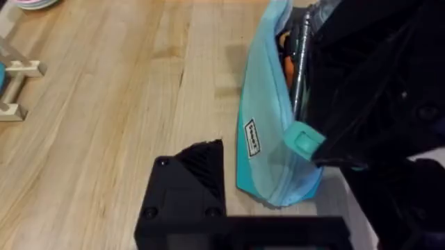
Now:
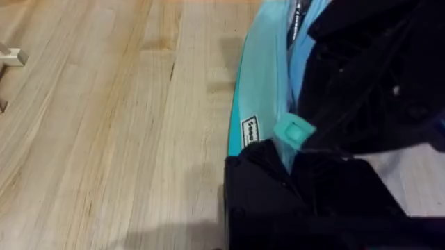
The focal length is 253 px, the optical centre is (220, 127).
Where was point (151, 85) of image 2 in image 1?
[161, 92]
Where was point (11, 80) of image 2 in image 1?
[31, 90]
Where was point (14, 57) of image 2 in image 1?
[34, 68]
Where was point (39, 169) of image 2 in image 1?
[56, 173]
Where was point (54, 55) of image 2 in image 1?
[71, 66]
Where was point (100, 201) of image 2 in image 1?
[113, 203]
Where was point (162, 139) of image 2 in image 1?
[172, 143]
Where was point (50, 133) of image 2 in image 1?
[67, 139]
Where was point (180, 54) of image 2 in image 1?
[189, 62]
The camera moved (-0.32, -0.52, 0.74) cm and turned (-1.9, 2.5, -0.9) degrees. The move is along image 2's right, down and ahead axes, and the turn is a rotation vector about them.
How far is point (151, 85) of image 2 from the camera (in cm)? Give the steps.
Same point in image 1: (161, 92)
Lens distortion: small
Without the rotation = (161, 92) rotated by (1.9, -2.5, 0.9) degrees = (150, 82)
Shift in y = 82 - 85 = -3 px, too small to triangulate
Estimated depth ≈ 30.4 cm
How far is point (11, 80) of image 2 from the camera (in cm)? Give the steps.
Same point in image 1: (31, 90)
Lens distortion: small
Without the rotation = (31, 90) rotated by (1.9, -2.5, 0.9) degrees = (13, 77)
Shift in y = 77 - 80 = -3 px, too small to triangulate
Estimated depth ≈ 31.0 cm
